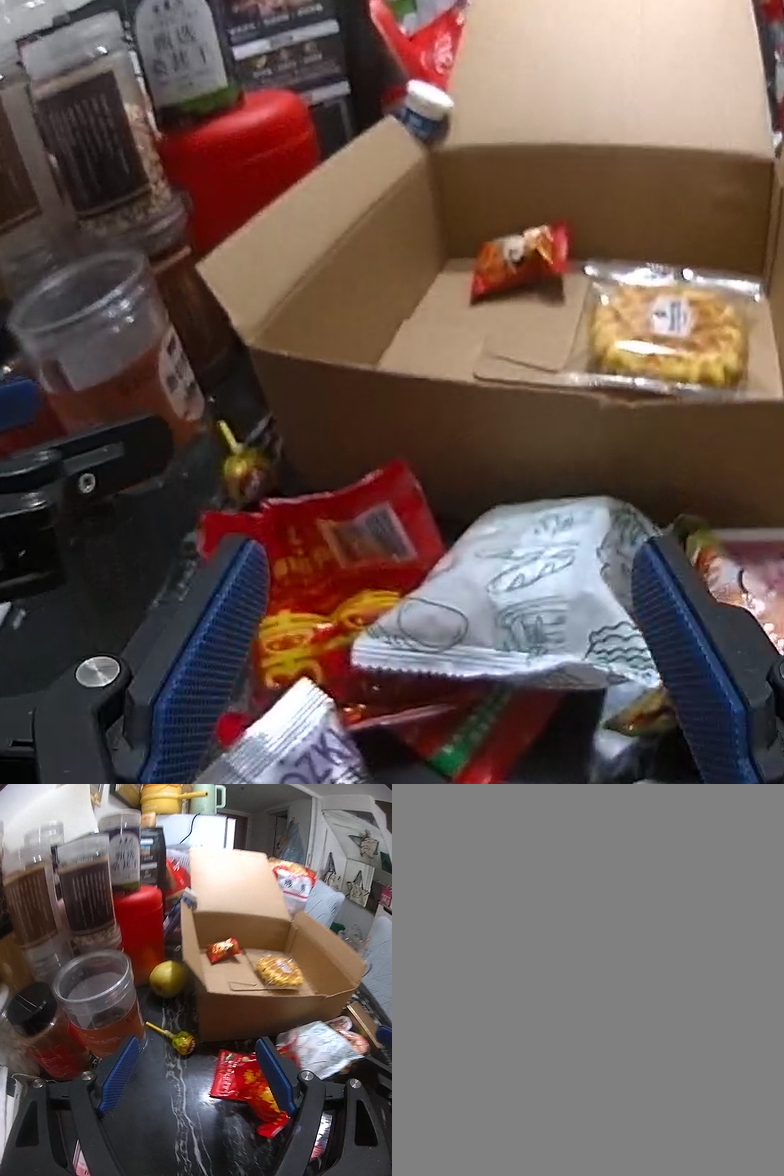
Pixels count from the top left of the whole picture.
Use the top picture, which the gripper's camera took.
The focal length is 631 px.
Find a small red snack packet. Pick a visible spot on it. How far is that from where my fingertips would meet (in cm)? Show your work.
Where the fingertips would meet: at (455, 546), depth: about 12.9 cm
Small red snack packet: at (519, 259), depth: about 39.2 cm
Ahead = object depth - fingertip depth = 39.2 - 12.9 = 26.3 cm
Right of the fingertips: about 4.3 cm
Down from the fingertips: about -10.9 cm
Total distance = sqrt(ahead^2 + right^2 + down^2) = sqrt(26.3^2 + 4.3^2 + (-10.9)^2) = 28.8 cm
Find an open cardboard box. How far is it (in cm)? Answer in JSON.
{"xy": [544, 436], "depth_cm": 21.8}
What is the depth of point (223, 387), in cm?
38.2
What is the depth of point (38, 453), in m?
0.13
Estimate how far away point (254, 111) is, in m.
0.34
